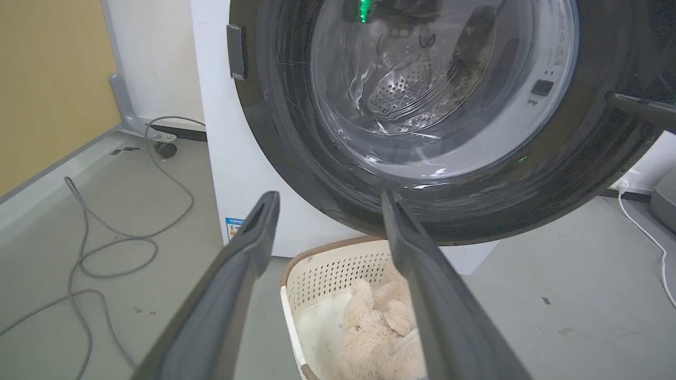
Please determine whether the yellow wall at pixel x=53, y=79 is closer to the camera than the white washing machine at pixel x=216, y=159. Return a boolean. False
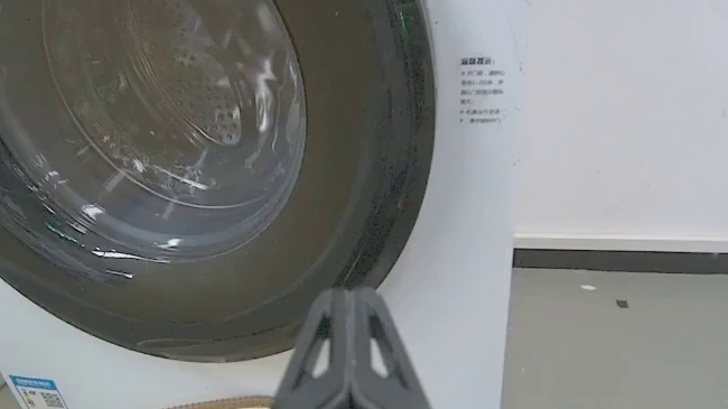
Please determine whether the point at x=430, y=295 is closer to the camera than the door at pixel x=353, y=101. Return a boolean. False
